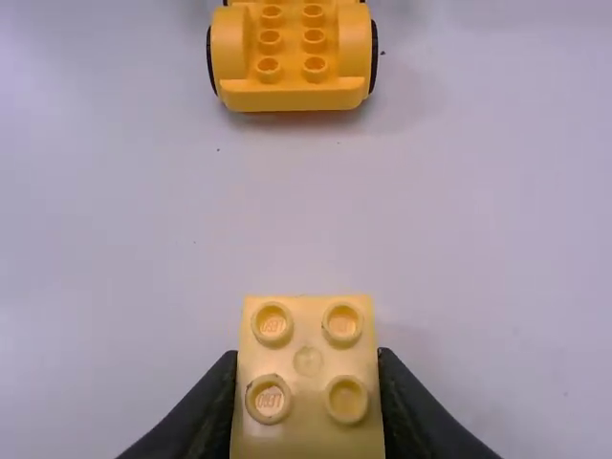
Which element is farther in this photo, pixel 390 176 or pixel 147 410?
pixel 390 176

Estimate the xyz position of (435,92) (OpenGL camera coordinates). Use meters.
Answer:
(0.053, 0.059, -0.155)

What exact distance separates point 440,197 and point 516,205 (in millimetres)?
26

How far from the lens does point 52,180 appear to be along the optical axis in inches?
5.40

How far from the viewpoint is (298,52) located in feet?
0.445

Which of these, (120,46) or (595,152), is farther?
(120,46)

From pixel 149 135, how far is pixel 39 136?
1.77 inches

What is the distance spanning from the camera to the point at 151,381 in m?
0.102

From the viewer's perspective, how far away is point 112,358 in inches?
4.14

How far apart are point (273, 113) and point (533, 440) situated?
0.135 metres

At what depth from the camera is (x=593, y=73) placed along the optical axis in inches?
6.23

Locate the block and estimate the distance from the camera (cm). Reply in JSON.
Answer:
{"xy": [308, 382], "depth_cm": 8.2}

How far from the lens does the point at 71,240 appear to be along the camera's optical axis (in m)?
0.124

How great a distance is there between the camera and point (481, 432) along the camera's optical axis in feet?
0.308

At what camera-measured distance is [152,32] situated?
0.589 ft

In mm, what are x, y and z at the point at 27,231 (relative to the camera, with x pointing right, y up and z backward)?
(-95, 1, -126)

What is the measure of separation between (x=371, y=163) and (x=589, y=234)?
0.246 ft

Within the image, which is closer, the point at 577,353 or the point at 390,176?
the point at 577,353
